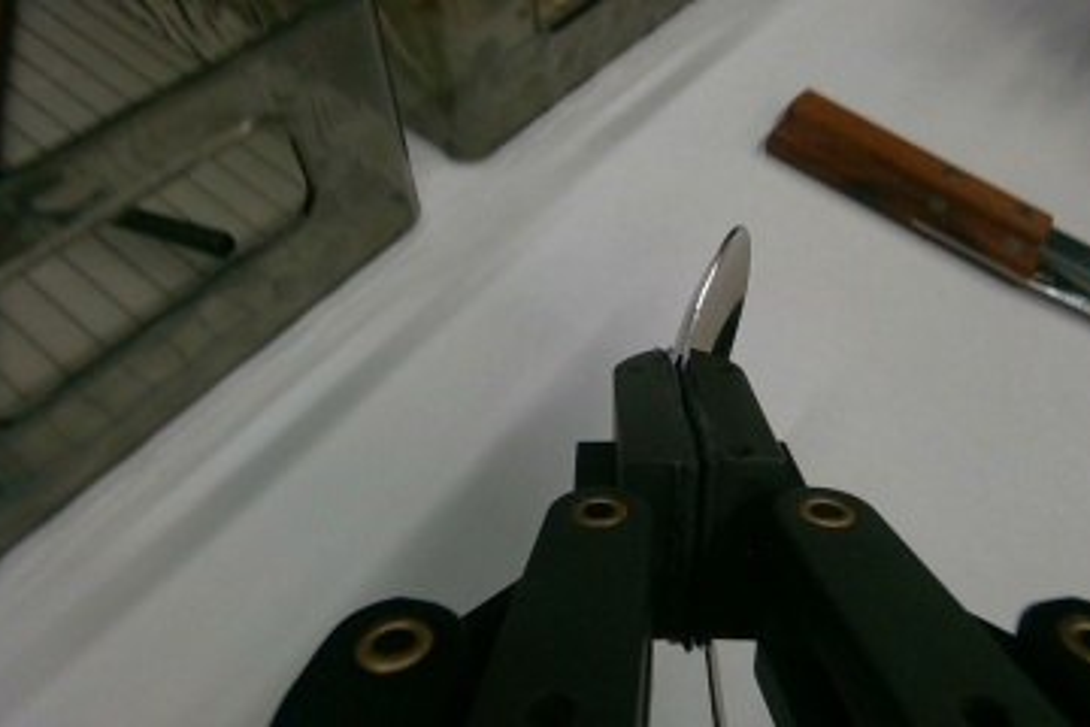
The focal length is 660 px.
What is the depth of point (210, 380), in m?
0.171
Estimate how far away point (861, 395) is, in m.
0.192
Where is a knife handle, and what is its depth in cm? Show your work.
Location: (831, 143)
Endpoints: (782, 118), (1040, 253)
Apparent size = √((1040 - 782)² + (253 - 118)²) = 291 px
Real size ≈ 9.6 cm
Depth = focal length × real size / apparent size = 660 × 9.6 / 291 = 21.8 cm
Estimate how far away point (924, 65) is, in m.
0.273
